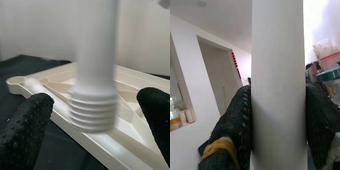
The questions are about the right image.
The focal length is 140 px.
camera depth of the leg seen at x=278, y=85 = 2.7 inches
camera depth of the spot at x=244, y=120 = 2.5 inches
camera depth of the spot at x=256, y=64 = 3.1 inches
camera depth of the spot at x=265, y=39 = 2.9 inches
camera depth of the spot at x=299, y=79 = 2.9 inches
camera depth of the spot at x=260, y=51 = 3.0 inches
